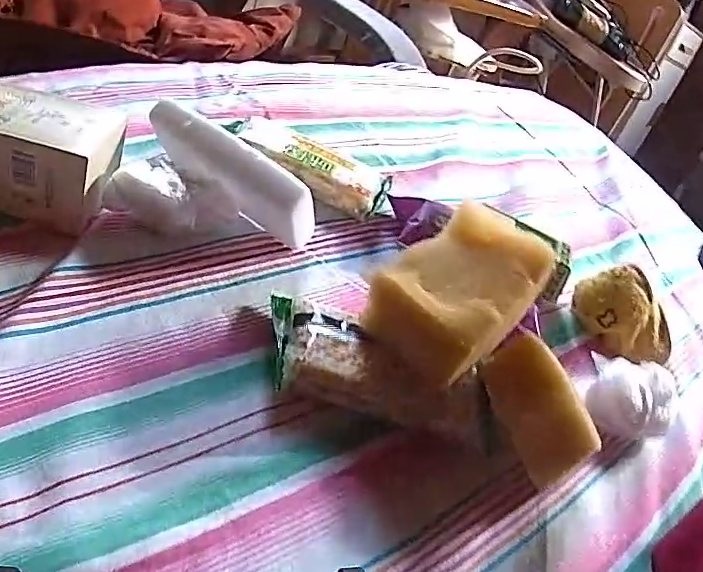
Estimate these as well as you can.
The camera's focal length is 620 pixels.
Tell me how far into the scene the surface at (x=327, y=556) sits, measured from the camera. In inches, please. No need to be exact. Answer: 8
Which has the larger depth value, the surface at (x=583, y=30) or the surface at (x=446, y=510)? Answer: surface at (x=583, y=30)
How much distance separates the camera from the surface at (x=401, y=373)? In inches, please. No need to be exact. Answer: 11
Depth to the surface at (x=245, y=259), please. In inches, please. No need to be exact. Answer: 13
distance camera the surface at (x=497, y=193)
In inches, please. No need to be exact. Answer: 20
